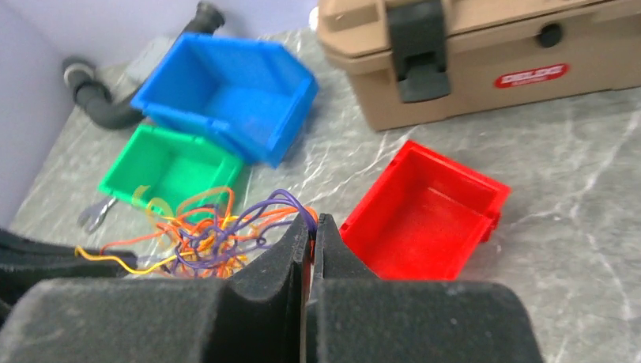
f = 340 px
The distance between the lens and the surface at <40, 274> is 27.2 centimetres.
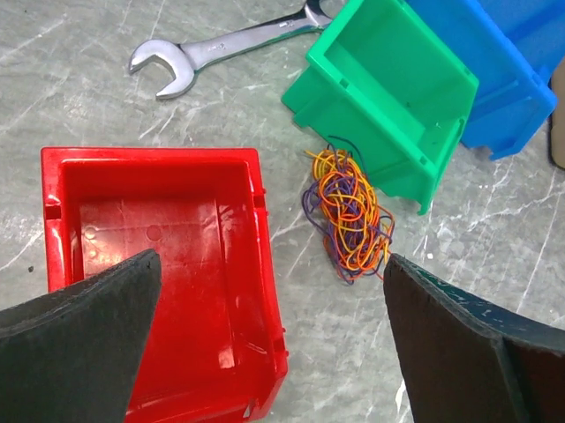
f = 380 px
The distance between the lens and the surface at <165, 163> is 22.1 centimetres.
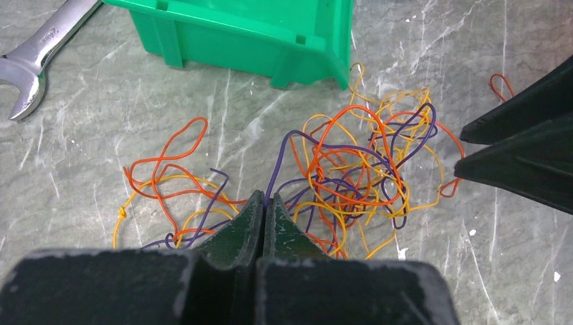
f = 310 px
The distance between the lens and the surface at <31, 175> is 22.2 centimetres.
